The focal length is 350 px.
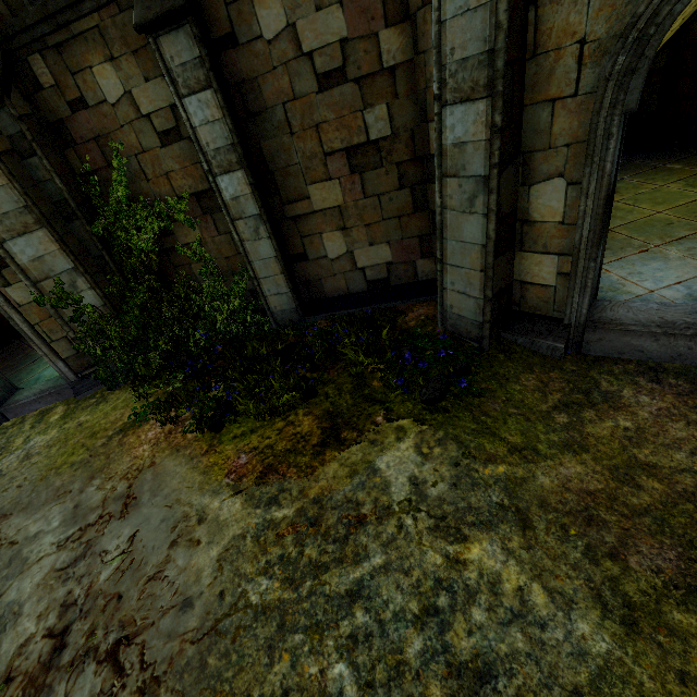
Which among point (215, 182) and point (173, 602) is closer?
point (173, 602)

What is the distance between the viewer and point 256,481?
4.50 metres

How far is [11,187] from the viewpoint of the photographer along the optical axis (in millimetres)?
5965

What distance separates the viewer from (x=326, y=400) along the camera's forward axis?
5.35 metres

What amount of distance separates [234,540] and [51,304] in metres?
5.85

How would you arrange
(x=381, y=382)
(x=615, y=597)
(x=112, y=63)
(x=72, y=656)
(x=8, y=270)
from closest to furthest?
1. (x=615, y=597)
2. (x=72, y=656)
3. (x=381, y=382)
4. (x=112, y=63)
5. (x=8, y=270)

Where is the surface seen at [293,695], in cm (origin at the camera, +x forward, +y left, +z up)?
(277, 44, -276)

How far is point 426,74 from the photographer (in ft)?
16.7

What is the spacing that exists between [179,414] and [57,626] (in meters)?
2.87

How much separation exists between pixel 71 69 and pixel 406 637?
9.34 m

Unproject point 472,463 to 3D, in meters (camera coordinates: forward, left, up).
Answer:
(3.96, -1.40, -1.30)

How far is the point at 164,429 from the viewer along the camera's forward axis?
585cm

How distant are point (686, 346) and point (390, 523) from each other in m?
4.36

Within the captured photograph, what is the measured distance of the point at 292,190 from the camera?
645cm

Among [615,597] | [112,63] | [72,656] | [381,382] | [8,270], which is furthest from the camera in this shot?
[8,270]

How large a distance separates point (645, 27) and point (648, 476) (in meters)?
4.24

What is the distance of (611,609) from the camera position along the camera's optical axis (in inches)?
110

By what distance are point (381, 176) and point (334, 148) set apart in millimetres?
928

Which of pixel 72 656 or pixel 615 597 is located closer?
pixel 615 597

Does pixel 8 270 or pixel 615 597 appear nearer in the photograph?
pixel 615 597

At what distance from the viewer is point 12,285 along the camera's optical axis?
6773 mm

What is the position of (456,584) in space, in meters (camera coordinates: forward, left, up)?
(3.11, -0.97, -2.11)

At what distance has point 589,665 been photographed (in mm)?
2574
